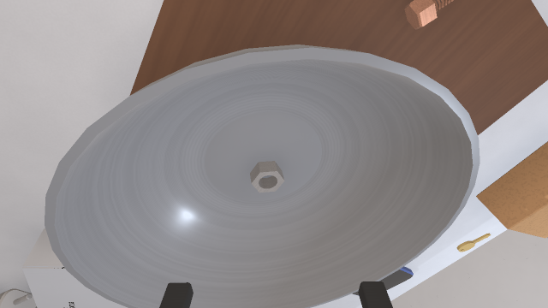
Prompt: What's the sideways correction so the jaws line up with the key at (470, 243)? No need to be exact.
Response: Around 24 centimeters right.

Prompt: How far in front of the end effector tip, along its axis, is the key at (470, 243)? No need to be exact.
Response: 15 centimeters more.

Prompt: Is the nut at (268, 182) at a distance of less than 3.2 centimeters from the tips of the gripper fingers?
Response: No.

